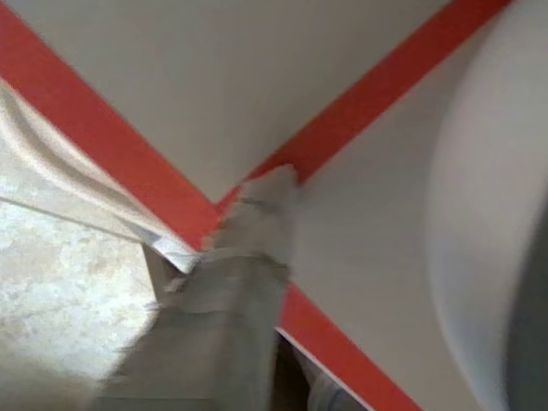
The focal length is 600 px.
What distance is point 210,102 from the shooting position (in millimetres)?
116

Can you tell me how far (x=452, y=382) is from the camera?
0.17 meters

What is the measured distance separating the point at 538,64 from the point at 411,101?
0.05 meters

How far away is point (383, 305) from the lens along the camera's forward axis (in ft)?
0.49

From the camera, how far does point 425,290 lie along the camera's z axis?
15.1 centimetres

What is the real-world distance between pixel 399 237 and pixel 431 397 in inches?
2.34

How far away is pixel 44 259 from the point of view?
0.65 m

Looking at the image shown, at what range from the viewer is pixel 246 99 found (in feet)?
0.39

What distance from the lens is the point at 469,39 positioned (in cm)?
12.3

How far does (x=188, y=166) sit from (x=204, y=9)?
1.17 inches

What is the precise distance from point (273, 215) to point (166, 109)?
0.03 m

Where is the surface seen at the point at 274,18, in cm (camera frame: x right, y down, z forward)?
(0.0, -3.4, 11.3)

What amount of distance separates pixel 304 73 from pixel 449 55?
3.1 centimetres

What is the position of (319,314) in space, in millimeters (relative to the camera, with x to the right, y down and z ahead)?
(11, 27, 148)

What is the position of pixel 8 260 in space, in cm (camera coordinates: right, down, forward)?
(-25.2, 5.4, 64.1)

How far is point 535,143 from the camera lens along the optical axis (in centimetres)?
7.1

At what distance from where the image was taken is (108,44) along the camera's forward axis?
0.11 meters

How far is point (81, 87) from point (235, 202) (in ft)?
0.11

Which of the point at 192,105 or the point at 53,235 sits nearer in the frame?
the point at 192,105

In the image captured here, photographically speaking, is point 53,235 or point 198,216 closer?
point 198,216
